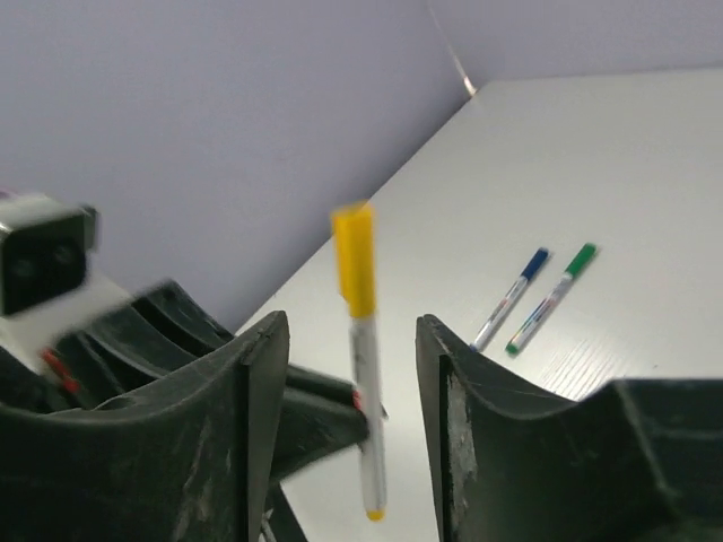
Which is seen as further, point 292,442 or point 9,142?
point 9,142

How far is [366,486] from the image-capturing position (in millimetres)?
190

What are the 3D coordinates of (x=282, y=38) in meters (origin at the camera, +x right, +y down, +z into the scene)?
(-0.135, -0.355, 0.685)

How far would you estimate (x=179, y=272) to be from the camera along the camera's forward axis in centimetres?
70.9

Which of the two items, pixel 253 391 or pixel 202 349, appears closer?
pixel 253 391

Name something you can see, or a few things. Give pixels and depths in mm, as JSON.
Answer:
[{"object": "pen", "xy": [366, 383], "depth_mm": 170}]

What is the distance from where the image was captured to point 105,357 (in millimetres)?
174

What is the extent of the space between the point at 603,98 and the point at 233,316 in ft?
2.20

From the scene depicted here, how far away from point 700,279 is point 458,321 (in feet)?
0.73

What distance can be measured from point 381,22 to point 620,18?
37.3cm

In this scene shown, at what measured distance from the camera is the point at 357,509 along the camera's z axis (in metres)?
0.40

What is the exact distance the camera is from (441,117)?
881 mm

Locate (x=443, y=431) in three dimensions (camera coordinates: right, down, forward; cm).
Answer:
(1.5, 3.4, 9.2)

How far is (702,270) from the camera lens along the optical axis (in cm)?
37.7

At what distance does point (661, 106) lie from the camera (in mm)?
537

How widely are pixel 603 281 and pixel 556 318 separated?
0.06 metres

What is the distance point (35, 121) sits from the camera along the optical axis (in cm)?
55.9

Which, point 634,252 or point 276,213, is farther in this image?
point 276,213
